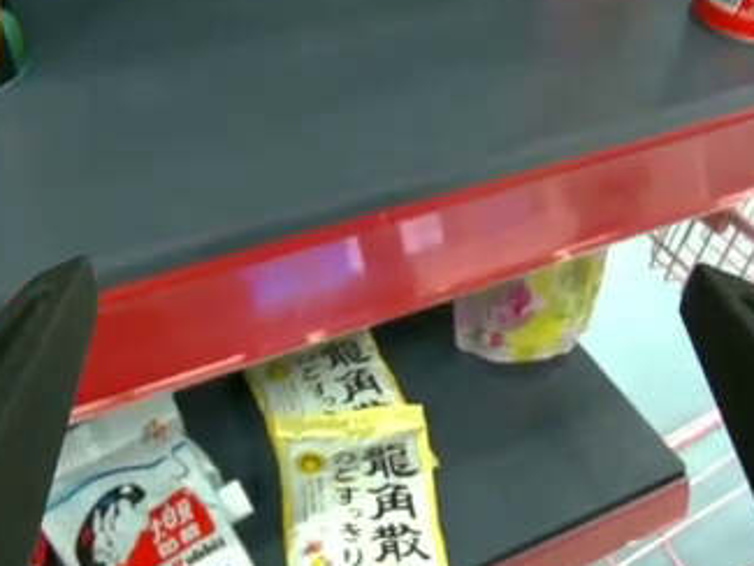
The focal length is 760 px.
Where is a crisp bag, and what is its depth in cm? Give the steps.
Position in the image: (363, 518)
Edges: (283, 526), (438, 508)
Apparent span = √((438 - 283)² + (526 - 508)²) = 156 px
True span ≈ 12.8 cm
Depth = focal length × true span / apparent span = 760 × 12.8 / 156 = 62.4 cm
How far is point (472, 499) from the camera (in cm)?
66.1
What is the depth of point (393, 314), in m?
0.295
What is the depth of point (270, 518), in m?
0.639
